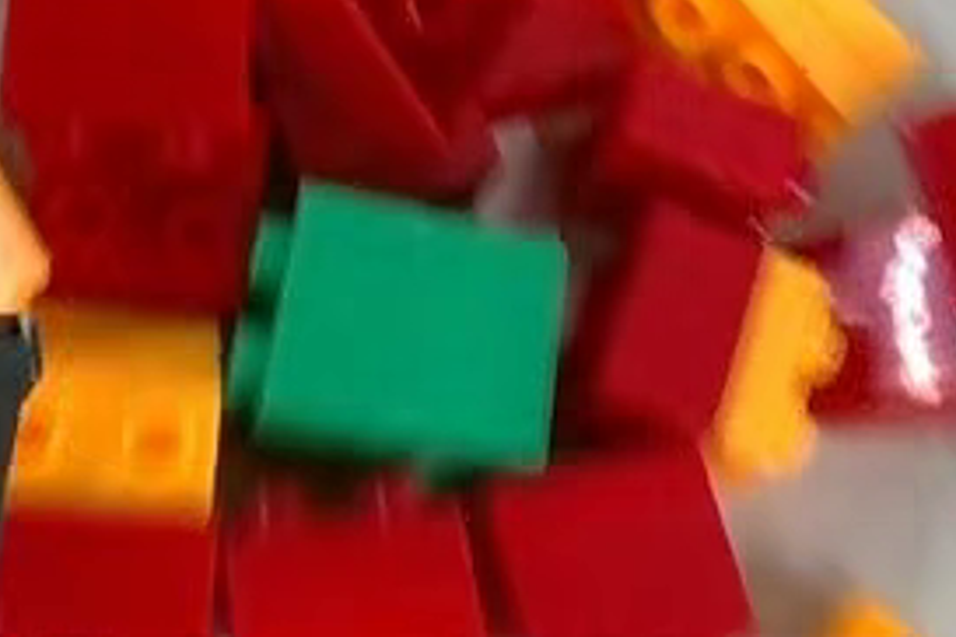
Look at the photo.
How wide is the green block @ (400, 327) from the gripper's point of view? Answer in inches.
1.5 inches
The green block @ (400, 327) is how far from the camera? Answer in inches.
6.6 inches
